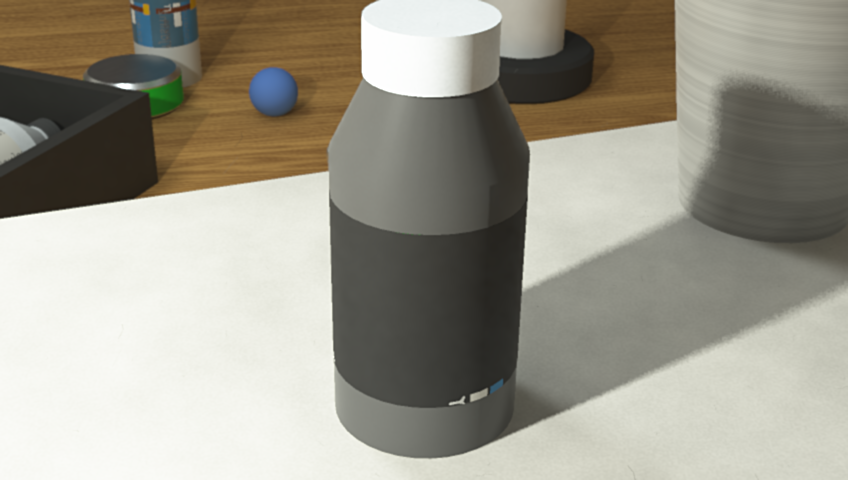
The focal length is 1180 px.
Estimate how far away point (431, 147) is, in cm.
24.8
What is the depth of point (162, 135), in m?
1.001
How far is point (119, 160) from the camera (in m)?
0.867
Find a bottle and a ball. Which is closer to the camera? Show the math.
Bottle: pixel (427, 233), depth: about 25.3 cm
Ball: pixel (273, 91), depth: about 101.4 cm
Compare the depths: 25.3 < 101.4
Answer: bottle
